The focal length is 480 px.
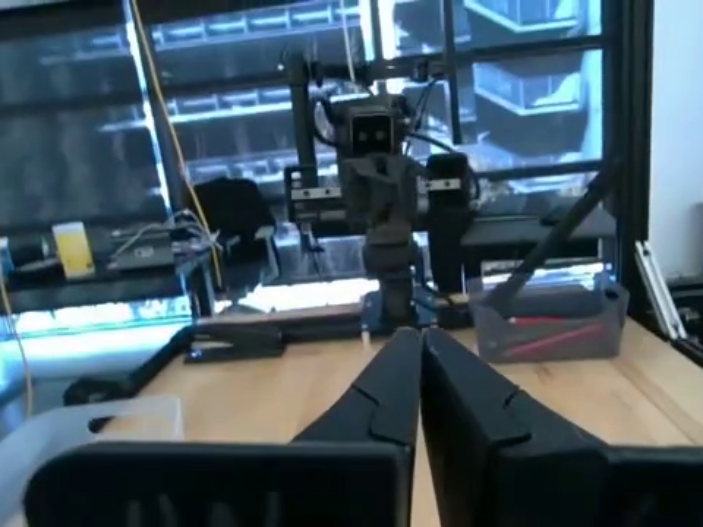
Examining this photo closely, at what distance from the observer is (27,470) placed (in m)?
0.43

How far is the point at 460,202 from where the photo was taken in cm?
51.1

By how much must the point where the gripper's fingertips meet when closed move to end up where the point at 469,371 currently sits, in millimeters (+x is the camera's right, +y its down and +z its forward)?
(3, -2, -31)

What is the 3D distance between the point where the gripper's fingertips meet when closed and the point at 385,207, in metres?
0.35

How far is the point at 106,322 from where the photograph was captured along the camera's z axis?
3495 mm

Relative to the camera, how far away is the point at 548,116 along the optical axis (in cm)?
297.5

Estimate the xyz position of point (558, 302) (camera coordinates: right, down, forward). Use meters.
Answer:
(0.274, 0.051, 0.611)

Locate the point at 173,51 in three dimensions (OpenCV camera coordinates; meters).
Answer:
(-1.132, -1.351, 3.092)

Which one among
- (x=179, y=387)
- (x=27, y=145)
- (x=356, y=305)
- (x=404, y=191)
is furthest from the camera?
(x=27, y=145)

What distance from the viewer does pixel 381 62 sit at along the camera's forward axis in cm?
126.9

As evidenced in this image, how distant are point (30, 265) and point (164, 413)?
2.07 m

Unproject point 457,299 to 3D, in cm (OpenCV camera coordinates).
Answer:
(19.0, 6.4, 83.8)

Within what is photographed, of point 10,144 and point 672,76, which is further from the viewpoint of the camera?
point 10,144

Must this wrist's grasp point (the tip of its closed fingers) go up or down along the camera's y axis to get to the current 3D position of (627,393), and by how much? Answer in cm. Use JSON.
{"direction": "down", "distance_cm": 12.1}

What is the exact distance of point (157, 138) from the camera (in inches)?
124.21

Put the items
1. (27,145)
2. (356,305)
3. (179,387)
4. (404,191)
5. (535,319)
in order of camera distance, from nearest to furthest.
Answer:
(404,191) → (535,319) → (179,387) → (356,305) → (27,145)

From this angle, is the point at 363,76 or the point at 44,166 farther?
the point at 44,166

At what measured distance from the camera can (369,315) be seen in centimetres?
76.8

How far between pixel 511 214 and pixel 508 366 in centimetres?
73.1

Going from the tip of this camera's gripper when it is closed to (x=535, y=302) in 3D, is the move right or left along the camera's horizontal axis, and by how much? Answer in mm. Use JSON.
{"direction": "right", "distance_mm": 230}

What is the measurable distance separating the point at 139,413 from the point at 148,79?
3.15 meters

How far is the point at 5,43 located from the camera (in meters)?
3.13

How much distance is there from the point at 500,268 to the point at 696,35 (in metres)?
2.79

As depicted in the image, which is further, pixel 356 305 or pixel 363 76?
pixel 363 76

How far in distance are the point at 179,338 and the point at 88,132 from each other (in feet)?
9.69

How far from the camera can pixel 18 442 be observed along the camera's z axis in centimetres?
42.1

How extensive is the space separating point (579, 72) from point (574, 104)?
199mm
